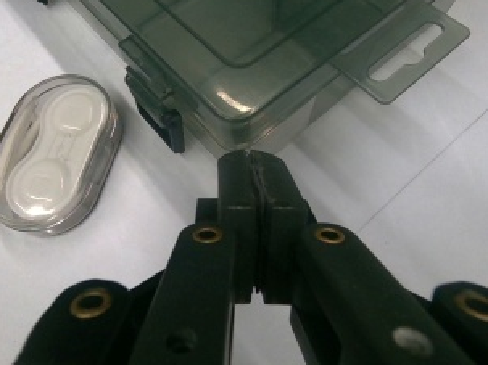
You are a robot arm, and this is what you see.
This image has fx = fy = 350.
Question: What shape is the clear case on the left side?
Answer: Oval, with rounded ends

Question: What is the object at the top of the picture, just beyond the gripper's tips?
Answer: A translucent green plastic box

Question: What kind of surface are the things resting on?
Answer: They are resting on a flat white surface.

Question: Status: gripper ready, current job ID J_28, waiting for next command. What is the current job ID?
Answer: J_28

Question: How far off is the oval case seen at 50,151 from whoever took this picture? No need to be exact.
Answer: 13 cm

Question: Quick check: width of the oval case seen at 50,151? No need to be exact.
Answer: 4 cm

